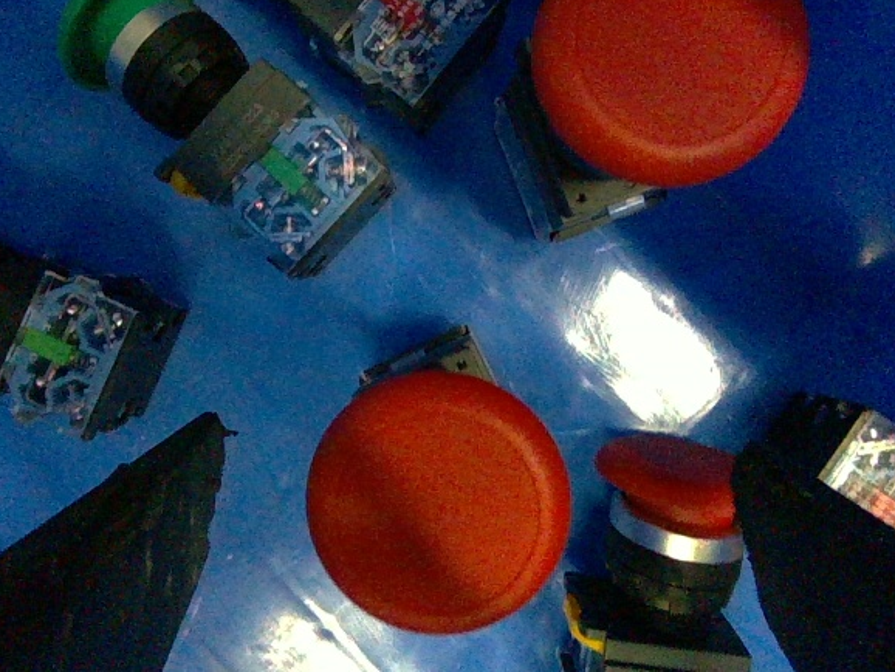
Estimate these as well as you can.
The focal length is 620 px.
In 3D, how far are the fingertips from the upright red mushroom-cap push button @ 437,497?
roughly 0.018 m
